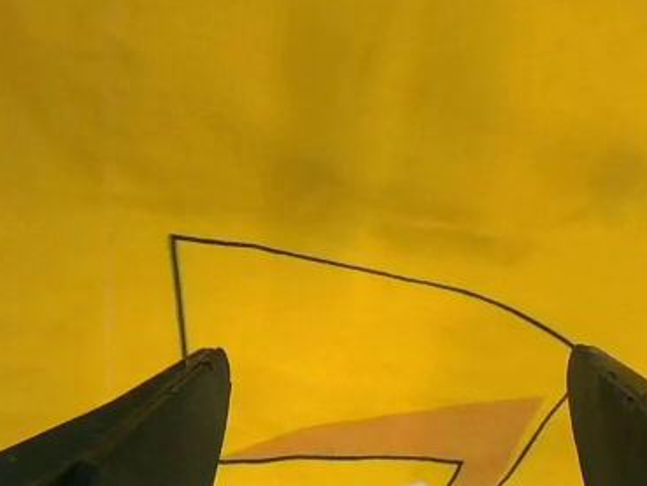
The yellow cloth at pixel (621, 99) is on the left or the right of the end effector?

right

Would a 16 cm advance of the TCP along its approach vector fall short of the yellow cloth? (yes/no)

no

